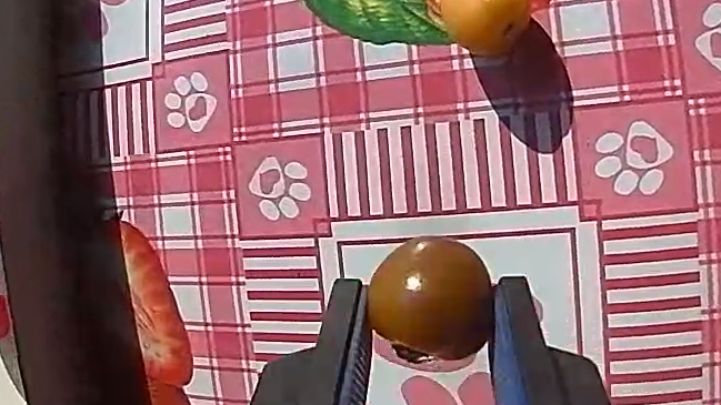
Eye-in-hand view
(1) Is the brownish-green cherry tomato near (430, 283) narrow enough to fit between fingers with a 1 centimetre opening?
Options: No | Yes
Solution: No
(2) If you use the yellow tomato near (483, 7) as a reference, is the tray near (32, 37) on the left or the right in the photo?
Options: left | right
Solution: left
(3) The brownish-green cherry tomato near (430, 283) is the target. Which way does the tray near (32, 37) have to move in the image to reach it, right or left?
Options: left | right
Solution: right
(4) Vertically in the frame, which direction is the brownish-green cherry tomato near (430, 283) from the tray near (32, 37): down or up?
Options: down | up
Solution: down
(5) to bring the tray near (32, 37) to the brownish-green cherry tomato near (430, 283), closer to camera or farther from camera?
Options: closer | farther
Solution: closer
